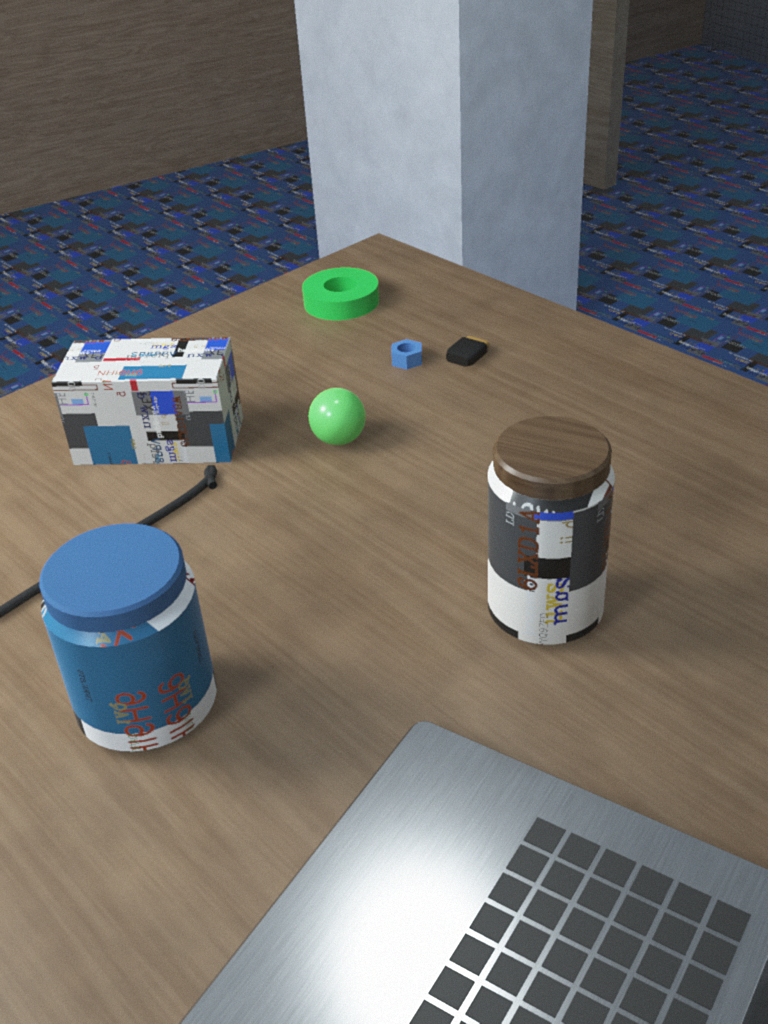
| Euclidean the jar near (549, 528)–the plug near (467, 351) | 36.4 centimeters |
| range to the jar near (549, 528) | 63.0 centimeters |
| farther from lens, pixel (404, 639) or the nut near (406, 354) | the nut near (406, 354) |
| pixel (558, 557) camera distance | 64.3 centimeters |
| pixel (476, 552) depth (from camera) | 76.8 centimeters |
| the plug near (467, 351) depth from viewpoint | 96.3 centimeters |
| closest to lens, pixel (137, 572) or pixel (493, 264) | pixel (137, 572) |
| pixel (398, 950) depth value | 52.4 centimeters |
